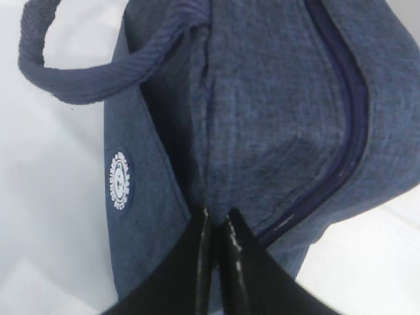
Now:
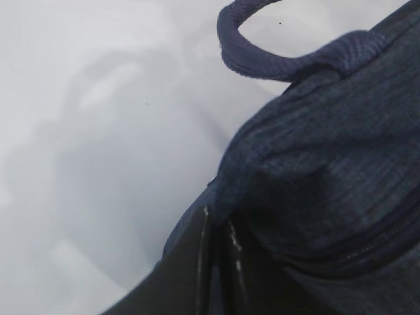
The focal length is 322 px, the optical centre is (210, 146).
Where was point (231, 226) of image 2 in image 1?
on the gripper
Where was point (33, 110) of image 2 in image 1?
out of view
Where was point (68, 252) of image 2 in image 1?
out of view
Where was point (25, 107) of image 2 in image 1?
out of view
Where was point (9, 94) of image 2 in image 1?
out of view
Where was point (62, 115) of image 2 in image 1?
out of view
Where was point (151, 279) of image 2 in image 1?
on the gripper
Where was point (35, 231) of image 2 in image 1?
out of view
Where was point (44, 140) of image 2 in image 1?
out of view
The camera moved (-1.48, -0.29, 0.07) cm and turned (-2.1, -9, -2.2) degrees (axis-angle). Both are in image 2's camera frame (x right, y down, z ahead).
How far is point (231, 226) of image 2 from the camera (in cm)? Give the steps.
Same point in image 1: it moves with the camera, so can't triangulate
Estimated depth ≈ 10.0 cm
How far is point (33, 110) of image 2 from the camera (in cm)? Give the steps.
Same point in image 1: out of view, so can't triangulate
Estimated depth ≈ 27.3 cm
